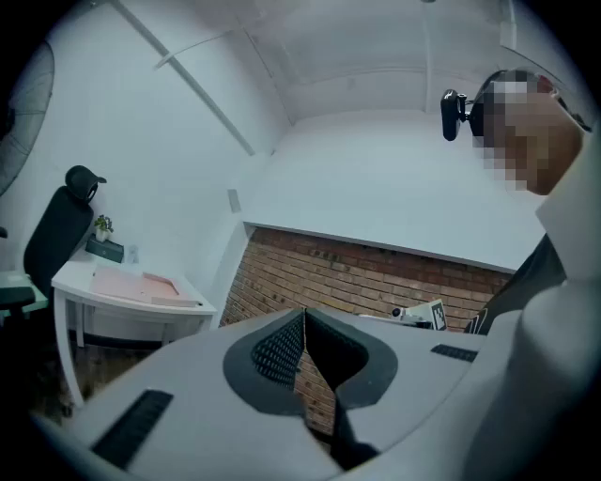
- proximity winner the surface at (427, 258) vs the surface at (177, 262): surface at (427, 258)
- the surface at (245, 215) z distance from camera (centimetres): 128
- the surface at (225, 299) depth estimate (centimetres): 119
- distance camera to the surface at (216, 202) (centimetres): 114
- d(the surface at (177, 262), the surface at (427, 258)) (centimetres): 179
